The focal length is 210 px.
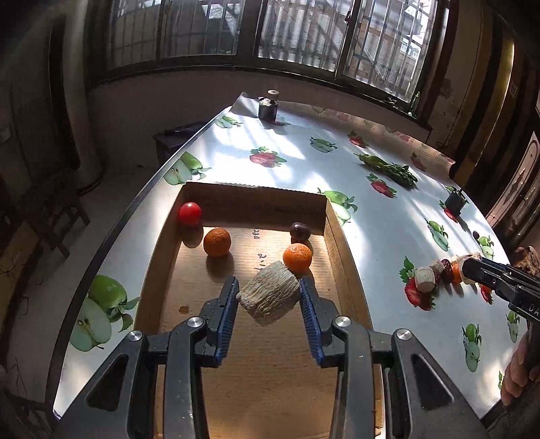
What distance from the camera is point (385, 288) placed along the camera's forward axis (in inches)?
9.44

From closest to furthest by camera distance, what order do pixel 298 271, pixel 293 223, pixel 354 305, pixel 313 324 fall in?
pixel 313 324
pixel 354 305
pixel 298 271
pixel 293 223

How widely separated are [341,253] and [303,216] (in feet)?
0.288

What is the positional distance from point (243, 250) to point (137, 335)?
18.2 cm

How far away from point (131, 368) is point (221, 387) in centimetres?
13.2

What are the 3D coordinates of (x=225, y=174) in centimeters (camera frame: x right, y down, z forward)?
(-7.7, -9.4, 35.2)

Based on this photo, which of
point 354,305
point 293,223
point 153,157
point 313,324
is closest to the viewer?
point 313,324

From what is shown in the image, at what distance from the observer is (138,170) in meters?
1.532

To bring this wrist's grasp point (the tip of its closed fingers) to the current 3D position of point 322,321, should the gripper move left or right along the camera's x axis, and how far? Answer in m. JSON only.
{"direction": "right", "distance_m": 0.023}

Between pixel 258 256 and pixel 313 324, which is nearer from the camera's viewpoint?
pixel 313 324

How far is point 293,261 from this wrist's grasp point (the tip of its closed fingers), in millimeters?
95

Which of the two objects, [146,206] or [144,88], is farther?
[144,88]

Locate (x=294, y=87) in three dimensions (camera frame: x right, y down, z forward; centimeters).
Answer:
(15.5, -84.4, 104.5)

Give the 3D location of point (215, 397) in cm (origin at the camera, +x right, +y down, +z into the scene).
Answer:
(-4.7, 14.9, 13.2)

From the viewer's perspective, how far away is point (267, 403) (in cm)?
13.5

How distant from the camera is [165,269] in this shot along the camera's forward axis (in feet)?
0.663

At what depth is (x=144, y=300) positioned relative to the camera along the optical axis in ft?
0.504

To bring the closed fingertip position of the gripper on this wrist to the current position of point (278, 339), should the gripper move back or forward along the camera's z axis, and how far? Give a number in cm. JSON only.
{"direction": "forward", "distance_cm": 5.0}

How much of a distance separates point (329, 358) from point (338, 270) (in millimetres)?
182

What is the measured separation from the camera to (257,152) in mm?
425

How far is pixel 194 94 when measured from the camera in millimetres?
1088

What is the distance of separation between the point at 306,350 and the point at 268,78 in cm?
131.9

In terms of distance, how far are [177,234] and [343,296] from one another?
8.27 inches

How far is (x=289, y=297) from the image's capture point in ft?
0.352

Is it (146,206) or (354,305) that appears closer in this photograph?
(354,305)

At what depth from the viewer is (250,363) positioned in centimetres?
16.0

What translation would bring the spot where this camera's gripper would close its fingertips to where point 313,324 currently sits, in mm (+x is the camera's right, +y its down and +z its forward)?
(19, 7, -49)
